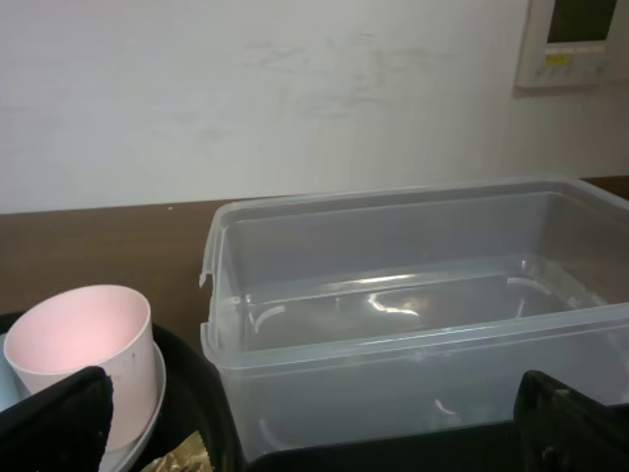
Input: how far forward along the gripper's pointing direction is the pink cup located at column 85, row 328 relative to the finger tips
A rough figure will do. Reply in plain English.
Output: Along where the gripper points, the separation between its tips and the pink cup located at column 85, row 328 is 15cm.
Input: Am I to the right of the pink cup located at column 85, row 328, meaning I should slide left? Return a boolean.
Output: true
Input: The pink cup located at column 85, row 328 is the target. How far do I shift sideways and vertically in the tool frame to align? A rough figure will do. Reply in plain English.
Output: The in-plane displacement from the gripper axis to the pink cup located at column 85, row 328 amounts to 15cm to the left and 10cm down.
